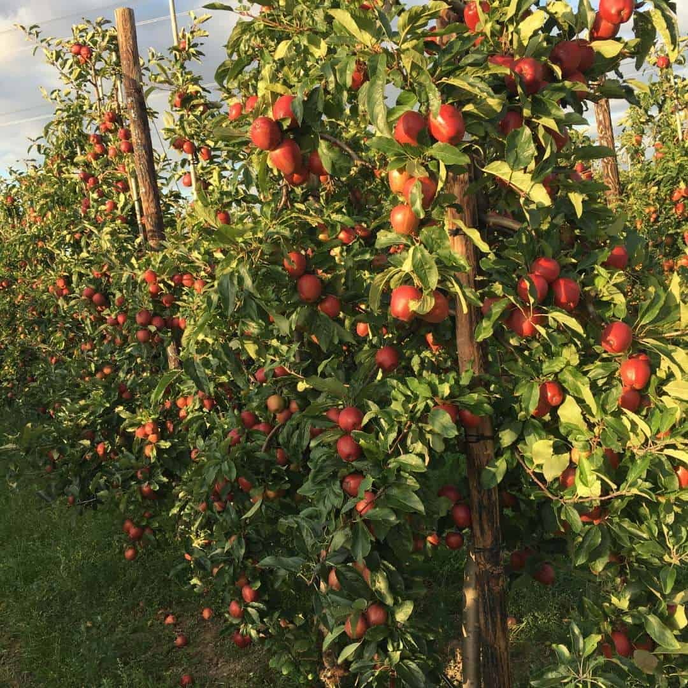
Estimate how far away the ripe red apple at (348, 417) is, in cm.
171.2
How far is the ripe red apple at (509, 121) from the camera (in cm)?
151.9
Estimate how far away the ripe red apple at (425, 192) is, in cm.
144.5
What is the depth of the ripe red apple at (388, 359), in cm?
189.0
